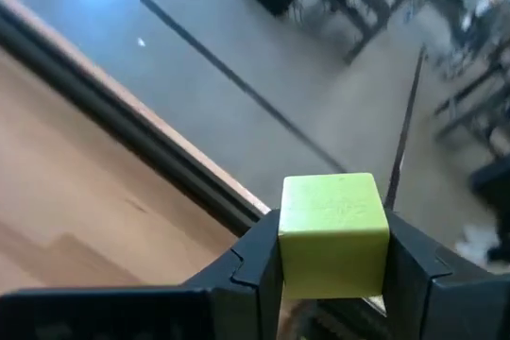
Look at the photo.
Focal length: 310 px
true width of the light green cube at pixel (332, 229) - 30 mm
